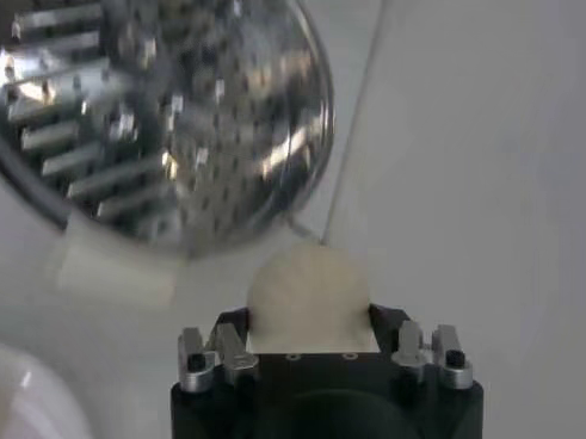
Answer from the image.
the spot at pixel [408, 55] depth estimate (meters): 0.692
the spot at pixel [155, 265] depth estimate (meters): 0.292
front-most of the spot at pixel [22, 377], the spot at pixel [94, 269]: spot at pixel [94, 269]
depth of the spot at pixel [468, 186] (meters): 0.481
